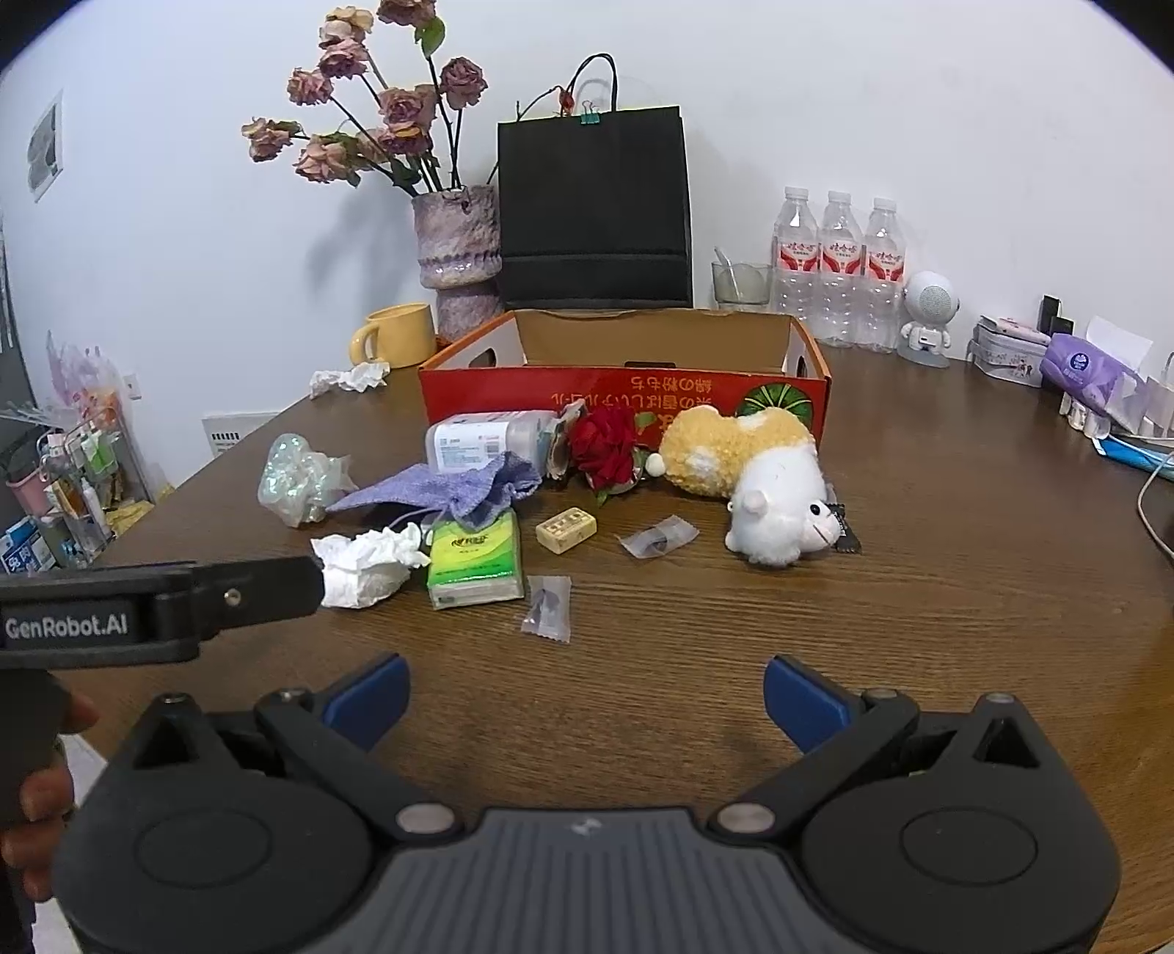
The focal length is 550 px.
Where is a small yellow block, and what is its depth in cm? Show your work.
Pixel: (572, 525)
Endpoints: (541, 544), (590, 515)
Span in the image = sqrt((590 - 541)^2 + (544 - 515)^2) = 57 px
Actual span ≈ 3.5 cm
Distance from the camera = focal length * actual span / span in the image = 550 * 3.5 / 57 = 33.8 cm
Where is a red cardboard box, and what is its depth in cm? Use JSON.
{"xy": [670, 352], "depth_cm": 60.3}
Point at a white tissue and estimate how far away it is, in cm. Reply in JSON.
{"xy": [365, 376], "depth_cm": 65.0}
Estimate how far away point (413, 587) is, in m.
0.31
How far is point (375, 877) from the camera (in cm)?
4.4
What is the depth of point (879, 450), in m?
0.42
